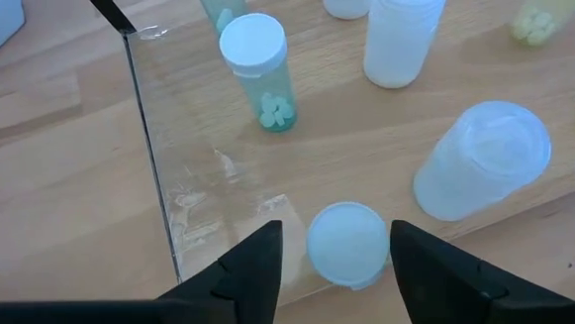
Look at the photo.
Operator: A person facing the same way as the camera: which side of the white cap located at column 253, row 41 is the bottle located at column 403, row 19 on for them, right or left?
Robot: Right.
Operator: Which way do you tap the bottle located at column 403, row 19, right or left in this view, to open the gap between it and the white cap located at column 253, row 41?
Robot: Right.
